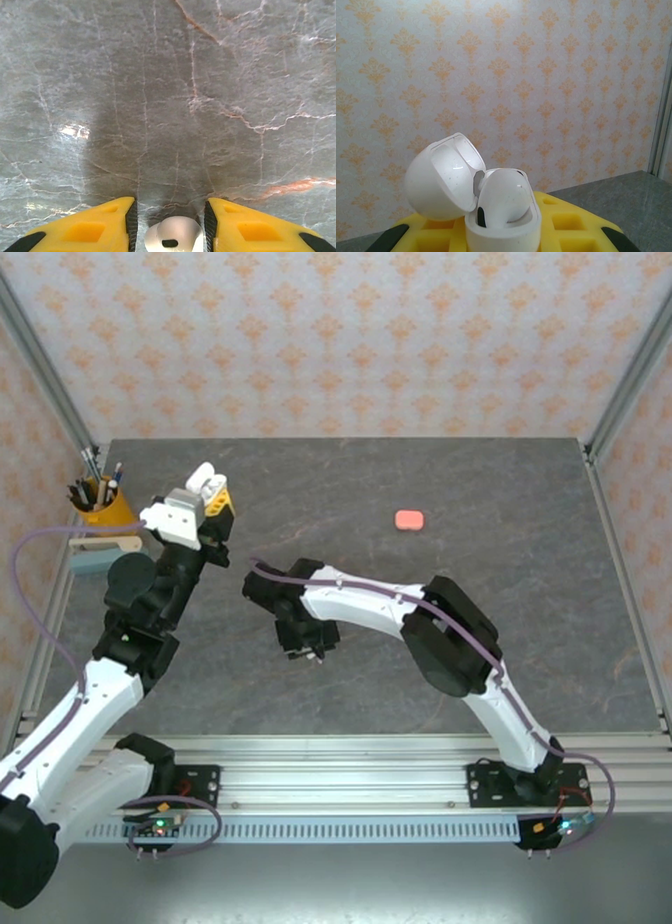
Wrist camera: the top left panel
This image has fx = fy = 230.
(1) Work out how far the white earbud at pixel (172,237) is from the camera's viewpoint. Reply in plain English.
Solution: The camera sees the white earbud at pixel (172,237) at a depth of 9cm.
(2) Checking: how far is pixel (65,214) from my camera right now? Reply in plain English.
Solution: From the lens, pixel (65,214) is about 9cm away.
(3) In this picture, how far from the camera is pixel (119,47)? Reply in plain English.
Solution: The camera is separated from pixel (119,47) by 7cm.
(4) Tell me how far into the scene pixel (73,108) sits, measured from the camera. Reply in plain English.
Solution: In this image, the depth of pixel (73,108) is roughly 8cm.
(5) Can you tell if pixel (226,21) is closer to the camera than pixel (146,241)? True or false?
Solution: True.
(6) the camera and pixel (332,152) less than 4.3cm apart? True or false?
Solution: False.
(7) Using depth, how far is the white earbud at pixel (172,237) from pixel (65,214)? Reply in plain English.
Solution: The distance separating the white earbud at pixel (172,237) and pixel (65,214) is roughly 5cm.
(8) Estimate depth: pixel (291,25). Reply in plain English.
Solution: In camera coordinates, pixel (291,25) has a depth of 7cm.
